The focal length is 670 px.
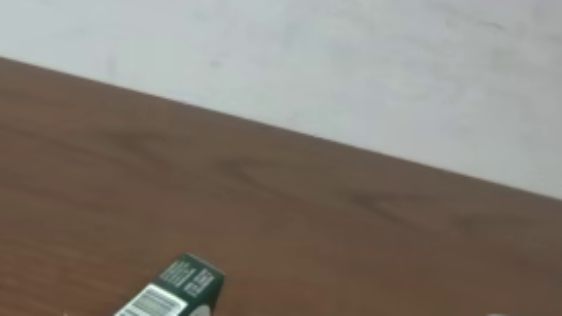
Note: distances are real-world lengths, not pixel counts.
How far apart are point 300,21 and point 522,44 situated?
0.191 m

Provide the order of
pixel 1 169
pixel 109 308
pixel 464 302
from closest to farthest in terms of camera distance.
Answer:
1. pixel 109 308
2. pixel 1 169
3. pixel 464 302

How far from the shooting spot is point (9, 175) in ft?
1.387

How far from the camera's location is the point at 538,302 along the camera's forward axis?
502mm

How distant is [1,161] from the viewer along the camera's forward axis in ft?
1.426

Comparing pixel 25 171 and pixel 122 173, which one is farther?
pixel 122 173

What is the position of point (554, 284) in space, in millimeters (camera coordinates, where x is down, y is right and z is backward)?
(97, 206, -532)

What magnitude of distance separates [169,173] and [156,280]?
0.218 meters

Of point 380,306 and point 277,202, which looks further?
point 277,202

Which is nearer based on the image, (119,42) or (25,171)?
(25,171)

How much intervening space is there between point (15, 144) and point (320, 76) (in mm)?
276

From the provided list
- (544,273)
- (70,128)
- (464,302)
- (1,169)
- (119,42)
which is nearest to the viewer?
(1,169)

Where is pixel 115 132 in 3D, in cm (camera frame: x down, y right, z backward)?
(-2.0, -13.2, -52.1)

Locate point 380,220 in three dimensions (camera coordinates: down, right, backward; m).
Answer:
(0.049, 0.075, -0.532)

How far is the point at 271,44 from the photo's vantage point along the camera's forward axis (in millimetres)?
594

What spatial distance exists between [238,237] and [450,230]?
0.196 meters

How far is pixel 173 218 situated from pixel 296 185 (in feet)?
0.428

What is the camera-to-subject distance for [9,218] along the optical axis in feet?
1.260

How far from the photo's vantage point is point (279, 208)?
1.636 feet

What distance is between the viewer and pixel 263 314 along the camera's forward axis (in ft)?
1.265

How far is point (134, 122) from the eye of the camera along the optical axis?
549 mm

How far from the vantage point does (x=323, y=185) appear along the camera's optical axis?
555 mm

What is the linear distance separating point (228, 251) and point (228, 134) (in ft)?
0.569
